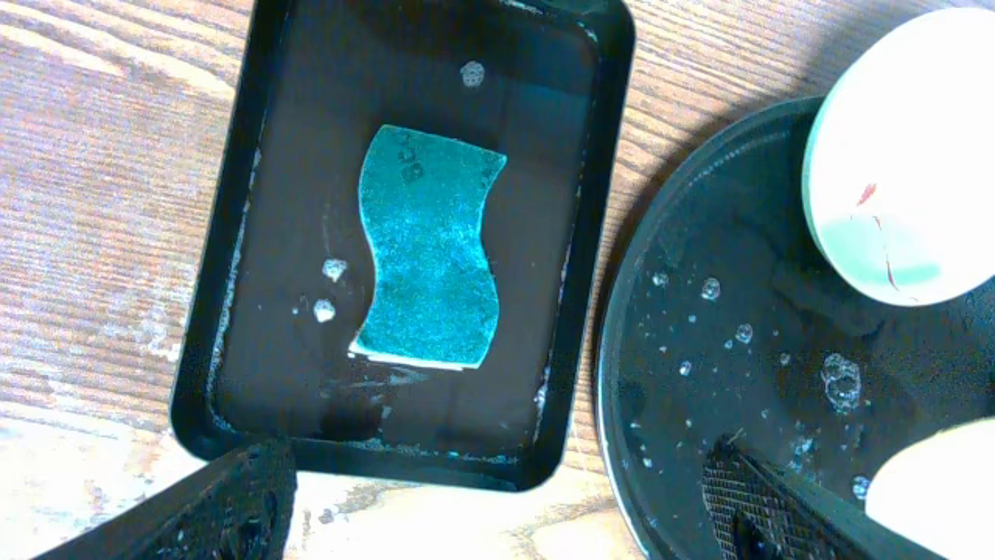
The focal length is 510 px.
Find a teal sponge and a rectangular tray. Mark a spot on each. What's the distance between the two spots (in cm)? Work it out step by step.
Teal sponge: at (428, 248), depth ≈ 27.8 cm
Rectangular tray: at (249, 234), depth ≈ 25.9 cm
Gap across the image ≈ 9.0 cm
Depth gap = 27.8 − 25.9 = 1.9 cm
Straight-line distance = √(gap across the image² + depth gap²) = √(9.0² + 1.9²) = 9.2 cm
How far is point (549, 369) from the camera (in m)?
0.296
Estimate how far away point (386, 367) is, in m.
0.276
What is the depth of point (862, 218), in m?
0.345
